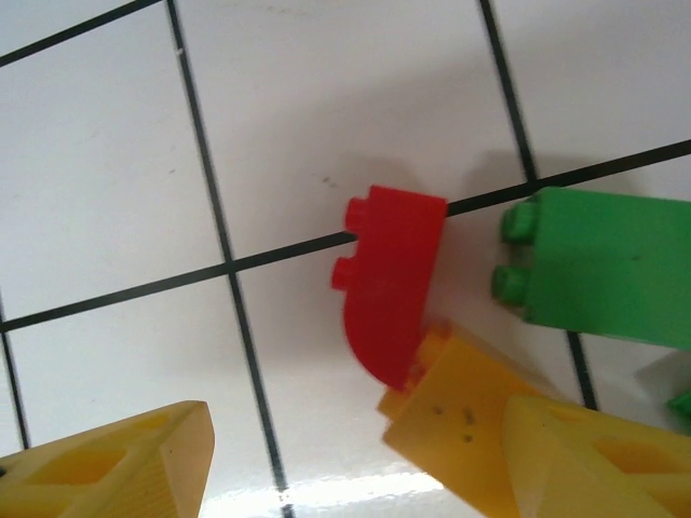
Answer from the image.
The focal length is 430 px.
Prompt: To give the green lego at (x=600, y=263) more sideways clearance from the yellow-orange lego at (x=459, y=416), which way should the green lego at (x=600, y=263) be slid in the image, right or left?
Response: right

Prompt: Wedging a spacer between the yellow-orange lego at (x=459, y=416) and the green lego at (x=600, y=263), should it be placed just left or right of the green lego at (x=600, y=263) in the image?
Response: left

